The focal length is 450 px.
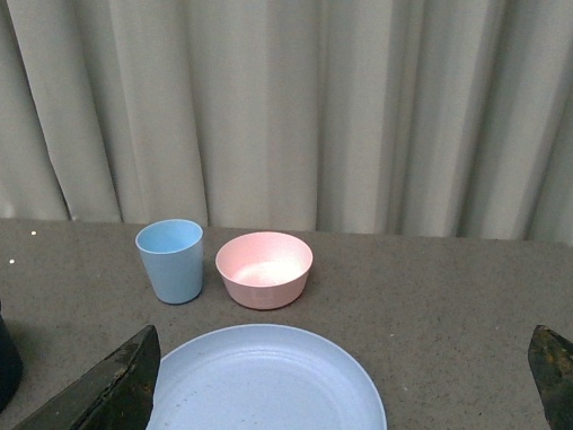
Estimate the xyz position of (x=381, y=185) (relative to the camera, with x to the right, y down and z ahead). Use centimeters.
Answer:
(14.2, -4.3, 66.9)

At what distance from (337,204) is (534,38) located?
340mm

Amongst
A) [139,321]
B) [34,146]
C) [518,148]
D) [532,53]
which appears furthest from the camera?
[34,146]

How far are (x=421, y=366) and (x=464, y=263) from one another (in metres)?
0.222

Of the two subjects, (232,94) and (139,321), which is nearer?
(139,321)

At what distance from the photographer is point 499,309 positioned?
53.6 centimetres

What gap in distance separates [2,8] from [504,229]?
2.526 ft

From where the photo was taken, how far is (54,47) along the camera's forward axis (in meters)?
0.594

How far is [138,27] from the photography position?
0.570 m

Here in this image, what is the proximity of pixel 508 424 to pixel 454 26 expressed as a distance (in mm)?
463

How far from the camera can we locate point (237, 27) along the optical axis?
57.6 centimetres

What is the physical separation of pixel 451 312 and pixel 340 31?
0.381 m

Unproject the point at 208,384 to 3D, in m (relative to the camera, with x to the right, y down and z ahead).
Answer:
(-0.076, 0.163, 0.428)

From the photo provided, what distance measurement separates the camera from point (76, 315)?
539mm

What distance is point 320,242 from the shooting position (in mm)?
684

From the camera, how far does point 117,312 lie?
54.4cm

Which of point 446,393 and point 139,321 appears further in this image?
point 139,321

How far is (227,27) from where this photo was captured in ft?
1.906

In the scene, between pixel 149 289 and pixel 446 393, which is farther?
pixel 149 289

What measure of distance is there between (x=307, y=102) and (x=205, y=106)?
0.473 ft

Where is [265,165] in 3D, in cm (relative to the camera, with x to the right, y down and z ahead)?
(-3.0, -7.2, 66.5)

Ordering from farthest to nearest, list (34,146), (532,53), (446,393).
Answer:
1. (34,146)
2. (532,53)
3. (446,393)

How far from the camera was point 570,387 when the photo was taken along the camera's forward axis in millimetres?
83
